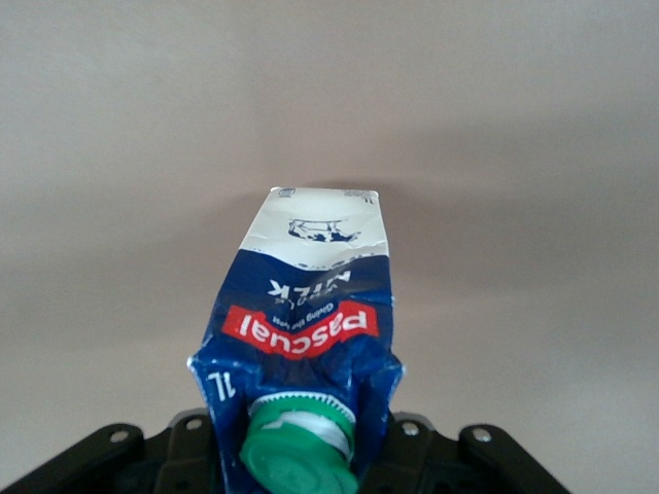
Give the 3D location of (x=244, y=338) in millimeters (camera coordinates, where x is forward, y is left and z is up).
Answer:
(120, 26, -27)

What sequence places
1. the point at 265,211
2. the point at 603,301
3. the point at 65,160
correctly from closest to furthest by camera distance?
the point at 265,211, the point at 65,160, the point at 603,301

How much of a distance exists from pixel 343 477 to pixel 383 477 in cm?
1.6

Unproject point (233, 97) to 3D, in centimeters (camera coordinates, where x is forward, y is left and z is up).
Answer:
(31.2, 7.8, 11.9)

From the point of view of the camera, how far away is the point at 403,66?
304 millimetres

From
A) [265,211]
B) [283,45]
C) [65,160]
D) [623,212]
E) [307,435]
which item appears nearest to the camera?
[307,435]

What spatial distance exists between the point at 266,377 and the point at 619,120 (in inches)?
14.11

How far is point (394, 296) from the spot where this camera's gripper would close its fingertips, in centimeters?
23.3

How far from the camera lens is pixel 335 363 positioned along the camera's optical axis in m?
0.11

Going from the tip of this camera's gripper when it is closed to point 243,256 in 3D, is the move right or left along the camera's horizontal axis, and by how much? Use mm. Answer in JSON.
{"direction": "left", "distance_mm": 26}

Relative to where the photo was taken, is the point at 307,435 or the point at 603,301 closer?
the point at 307,435

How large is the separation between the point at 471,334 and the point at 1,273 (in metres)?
0.46

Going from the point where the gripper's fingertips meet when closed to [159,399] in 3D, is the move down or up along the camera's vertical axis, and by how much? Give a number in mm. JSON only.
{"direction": "down", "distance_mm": 106}

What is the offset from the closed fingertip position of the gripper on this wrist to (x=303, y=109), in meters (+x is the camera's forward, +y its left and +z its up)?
(0.152, 0.012, 0.170)

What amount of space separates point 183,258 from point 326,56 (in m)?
0.21

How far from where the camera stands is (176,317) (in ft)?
1.28

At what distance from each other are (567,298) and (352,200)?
277mm

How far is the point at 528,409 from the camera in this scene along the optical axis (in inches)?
17.49

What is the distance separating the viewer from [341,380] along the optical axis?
4.26 inches

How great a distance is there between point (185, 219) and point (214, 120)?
0.298ft

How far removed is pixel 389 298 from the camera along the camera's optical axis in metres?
0.14

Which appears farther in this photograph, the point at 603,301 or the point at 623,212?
the point at 603,301

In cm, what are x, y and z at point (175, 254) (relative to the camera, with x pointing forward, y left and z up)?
(36.5, 14.4, -0.6)

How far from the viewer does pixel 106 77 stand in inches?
12.02

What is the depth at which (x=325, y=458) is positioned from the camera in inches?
3.93

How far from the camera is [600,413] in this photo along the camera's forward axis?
17.64 inches

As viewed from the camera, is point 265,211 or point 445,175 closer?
point 265,211
